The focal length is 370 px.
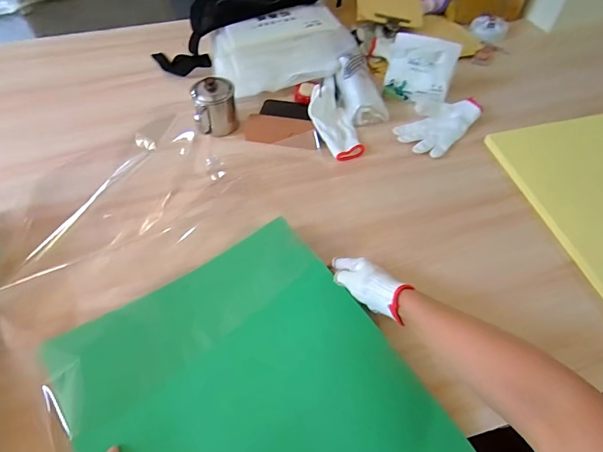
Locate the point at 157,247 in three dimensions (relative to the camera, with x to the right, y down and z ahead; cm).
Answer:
(-25.7, 3.9, 66.7)

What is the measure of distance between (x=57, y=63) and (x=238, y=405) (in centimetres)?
112.3

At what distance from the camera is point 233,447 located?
48.2 cm

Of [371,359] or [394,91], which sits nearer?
[371,359]

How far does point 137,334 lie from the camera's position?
0.52 m

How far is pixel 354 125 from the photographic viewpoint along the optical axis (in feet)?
2.92

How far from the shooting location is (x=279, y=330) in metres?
0.55

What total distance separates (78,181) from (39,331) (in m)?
0.41

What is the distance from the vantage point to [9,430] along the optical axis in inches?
19.13

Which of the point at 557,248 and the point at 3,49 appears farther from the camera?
the point at 3,49

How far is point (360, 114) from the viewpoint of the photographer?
868 millimetres

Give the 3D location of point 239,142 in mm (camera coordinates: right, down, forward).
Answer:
(-143, -192, 861)

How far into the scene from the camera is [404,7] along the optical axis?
1150 mm

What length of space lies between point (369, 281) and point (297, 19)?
79.6cm

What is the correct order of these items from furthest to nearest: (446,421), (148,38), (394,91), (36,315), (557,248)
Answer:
(148,38) → (394,91) → (557,248) → (36,315) → (446,421)

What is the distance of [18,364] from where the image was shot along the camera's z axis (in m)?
0.51

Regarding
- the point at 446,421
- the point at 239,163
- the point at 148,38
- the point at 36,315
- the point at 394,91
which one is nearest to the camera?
the point at 446,421

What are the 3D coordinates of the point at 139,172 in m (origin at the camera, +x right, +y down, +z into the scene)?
(-0.339, -0.113, 0.783)

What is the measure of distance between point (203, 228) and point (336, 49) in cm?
62.7

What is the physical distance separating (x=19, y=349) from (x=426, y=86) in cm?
96.0

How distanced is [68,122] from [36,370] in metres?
0.69

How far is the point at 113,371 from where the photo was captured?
1.612 feet

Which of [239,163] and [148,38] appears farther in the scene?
[148,38]
